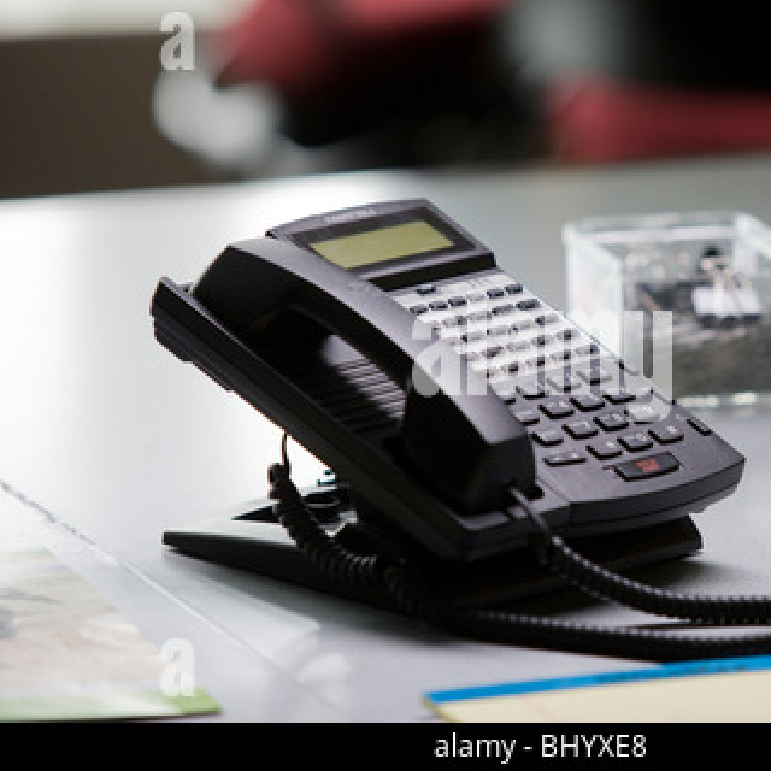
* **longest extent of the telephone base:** 17.8 centimeters
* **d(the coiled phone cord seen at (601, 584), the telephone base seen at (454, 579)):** 4.9 centimeters
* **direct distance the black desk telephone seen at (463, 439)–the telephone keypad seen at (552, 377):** 9.2 centimeters
